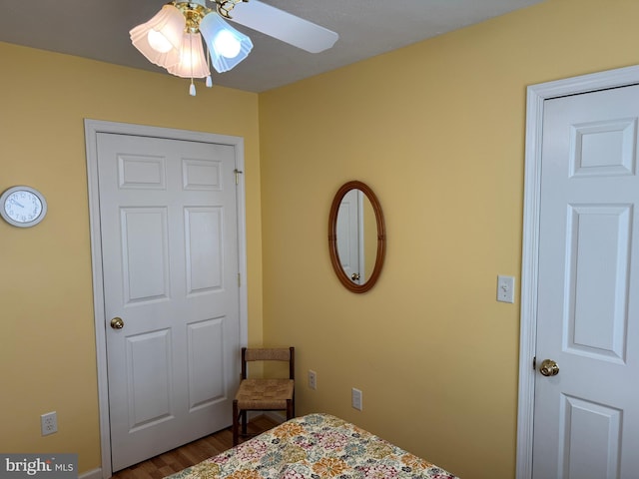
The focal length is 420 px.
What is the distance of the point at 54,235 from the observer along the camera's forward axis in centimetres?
230

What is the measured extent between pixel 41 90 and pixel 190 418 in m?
2.23

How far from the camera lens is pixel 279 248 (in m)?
3.08

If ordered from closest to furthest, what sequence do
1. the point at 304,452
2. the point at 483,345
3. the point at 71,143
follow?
the point at 304,452 < the point at 483,345 < the point at 71,143

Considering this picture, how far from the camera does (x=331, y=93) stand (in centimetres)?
260

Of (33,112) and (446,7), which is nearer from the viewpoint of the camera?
(446,7)

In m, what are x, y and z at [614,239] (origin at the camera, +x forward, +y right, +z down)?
(1.60, 1.13, 0.00)

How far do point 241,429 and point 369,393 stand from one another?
115cm

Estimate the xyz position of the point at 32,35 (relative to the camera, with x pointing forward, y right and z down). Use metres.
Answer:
(2.02, -1.38, -0.98)

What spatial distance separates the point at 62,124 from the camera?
230cm

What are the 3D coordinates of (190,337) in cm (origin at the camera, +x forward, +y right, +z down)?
(288, -89, 68)

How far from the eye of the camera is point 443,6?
68.7 inches

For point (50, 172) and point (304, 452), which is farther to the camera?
point (50, 172)

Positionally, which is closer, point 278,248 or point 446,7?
point 446,7

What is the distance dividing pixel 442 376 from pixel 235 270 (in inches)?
64.7

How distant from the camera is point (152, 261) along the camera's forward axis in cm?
268

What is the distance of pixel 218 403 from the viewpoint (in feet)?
10.0

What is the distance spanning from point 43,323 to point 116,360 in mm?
477

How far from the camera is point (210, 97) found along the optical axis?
9.43 feet

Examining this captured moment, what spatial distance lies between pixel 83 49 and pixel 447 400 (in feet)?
8.65

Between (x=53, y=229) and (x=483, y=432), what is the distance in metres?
2.46

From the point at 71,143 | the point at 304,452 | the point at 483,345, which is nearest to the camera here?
the point at 304,452

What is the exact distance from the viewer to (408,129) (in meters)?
2.22
